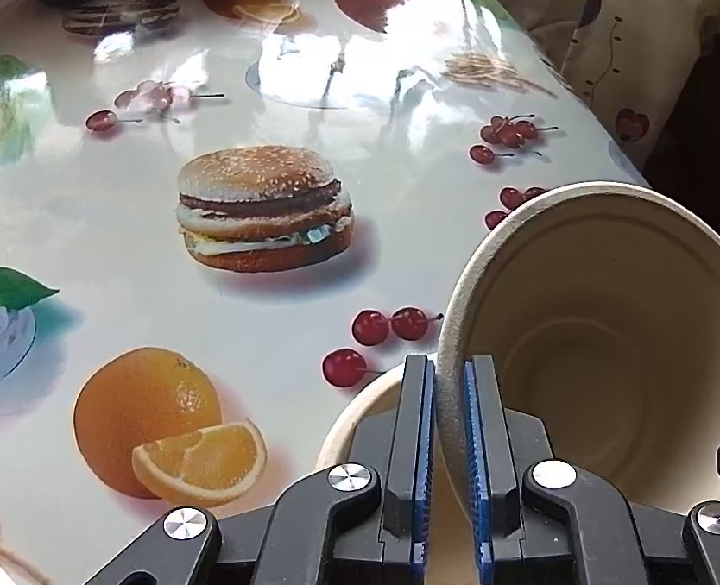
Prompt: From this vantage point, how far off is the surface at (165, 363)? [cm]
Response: 22.0 cm

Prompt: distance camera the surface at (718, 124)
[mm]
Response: 806 mm

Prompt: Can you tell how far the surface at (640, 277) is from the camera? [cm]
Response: 16.9 cm

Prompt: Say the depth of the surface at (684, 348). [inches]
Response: 6.7 in

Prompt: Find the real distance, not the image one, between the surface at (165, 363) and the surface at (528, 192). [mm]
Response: 247 mm

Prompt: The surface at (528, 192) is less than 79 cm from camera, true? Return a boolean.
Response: true

